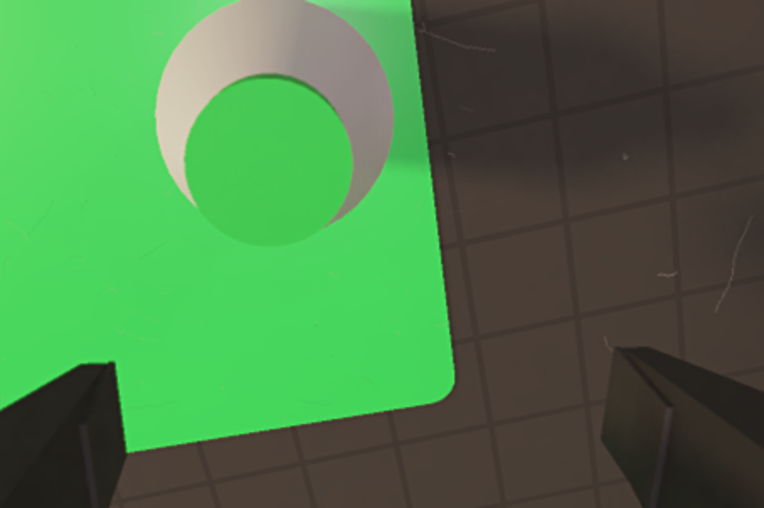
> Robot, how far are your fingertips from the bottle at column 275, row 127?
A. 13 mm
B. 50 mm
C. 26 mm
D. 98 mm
B
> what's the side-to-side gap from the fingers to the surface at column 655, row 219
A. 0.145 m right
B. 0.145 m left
A
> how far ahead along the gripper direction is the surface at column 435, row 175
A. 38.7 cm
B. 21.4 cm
B
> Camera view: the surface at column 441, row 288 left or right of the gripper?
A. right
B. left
A
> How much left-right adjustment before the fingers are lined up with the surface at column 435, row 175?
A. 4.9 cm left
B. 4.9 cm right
B
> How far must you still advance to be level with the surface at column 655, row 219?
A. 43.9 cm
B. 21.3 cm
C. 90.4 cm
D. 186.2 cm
B
